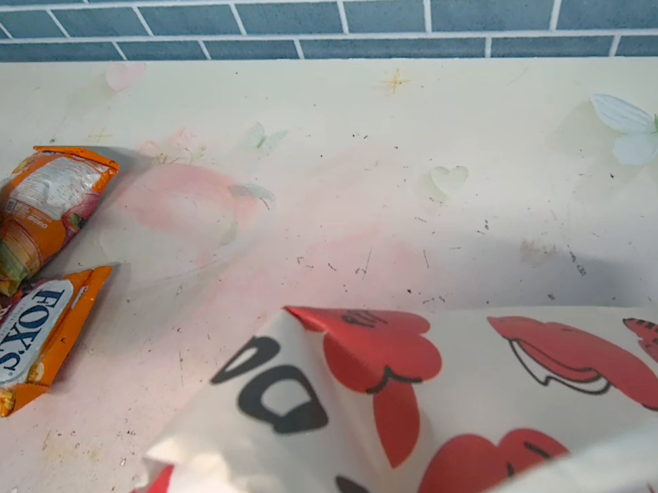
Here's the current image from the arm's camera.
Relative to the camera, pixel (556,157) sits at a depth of 39.0 centimeters.
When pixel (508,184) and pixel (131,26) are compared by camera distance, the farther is pixel (131,26).
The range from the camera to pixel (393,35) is 51.8 centimeters.
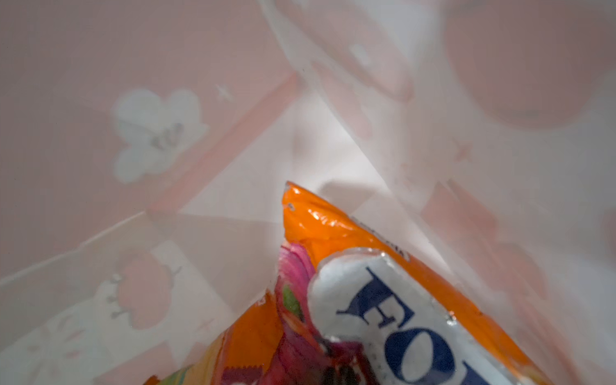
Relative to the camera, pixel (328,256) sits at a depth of 10.5 centimeters.
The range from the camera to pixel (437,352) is 8.3 centimeters.
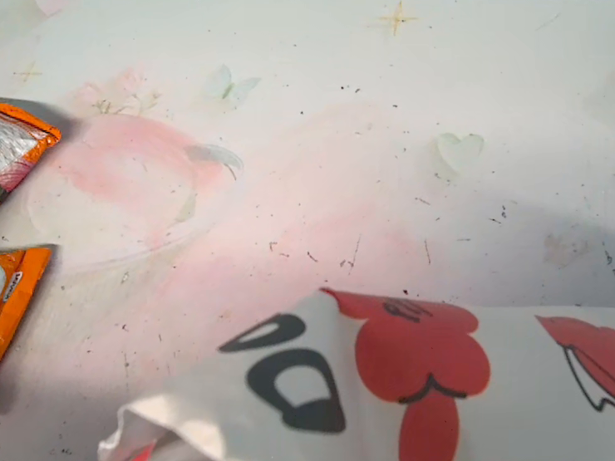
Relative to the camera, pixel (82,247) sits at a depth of 42.6 centimeters.
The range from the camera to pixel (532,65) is 42.0 centimeters.
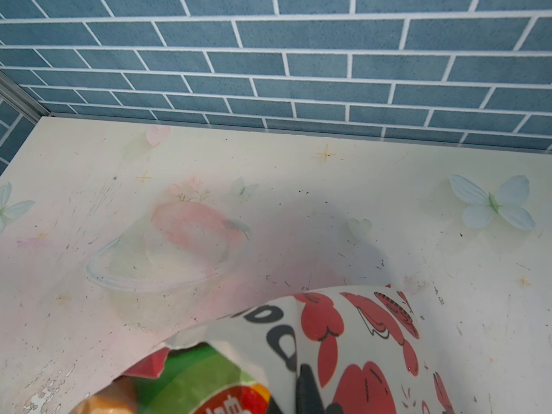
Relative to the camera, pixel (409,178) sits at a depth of 40.1 centimeters.
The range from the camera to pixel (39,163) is 57.3 centimeters.
